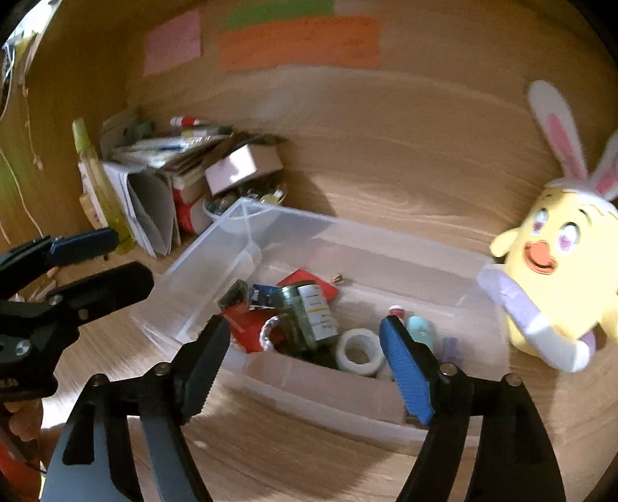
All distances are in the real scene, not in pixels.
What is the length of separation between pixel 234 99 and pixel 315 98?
0.380 feet

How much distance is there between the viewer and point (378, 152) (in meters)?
0.263

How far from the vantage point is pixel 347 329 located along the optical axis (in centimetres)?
22.0

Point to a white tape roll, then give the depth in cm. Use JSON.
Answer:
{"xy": [359, 353], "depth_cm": 18.2}

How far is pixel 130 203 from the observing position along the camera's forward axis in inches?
9.05

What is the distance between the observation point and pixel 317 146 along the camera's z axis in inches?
11.32

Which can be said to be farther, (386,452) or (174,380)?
(386,452)

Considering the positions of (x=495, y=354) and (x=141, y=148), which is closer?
(x=495, y=354)

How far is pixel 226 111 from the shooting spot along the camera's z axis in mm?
294

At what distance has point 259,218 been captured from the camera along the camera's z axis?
252 mm

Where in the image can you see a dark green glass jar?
(304, 316)

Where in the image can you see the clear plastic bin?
(244, 248)

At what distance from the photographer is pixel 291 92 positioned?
0.252 m

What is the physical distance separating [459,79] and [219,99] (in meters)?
0.303

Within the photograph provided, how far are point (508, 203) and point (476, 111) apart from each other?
4.64 inches

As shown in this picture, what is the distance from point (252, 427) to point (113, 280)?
0.492ft

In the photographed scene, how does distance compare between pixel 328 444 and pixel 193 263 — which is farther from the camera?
pixel 193 263

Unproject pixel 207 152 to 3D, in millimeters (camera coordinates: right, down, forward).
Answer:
(-125, -124, 271)

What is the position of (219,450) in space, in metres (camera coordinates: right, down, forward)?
(-0.068, 0.153, 0.134)

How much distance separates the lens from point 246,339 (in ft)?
0.588
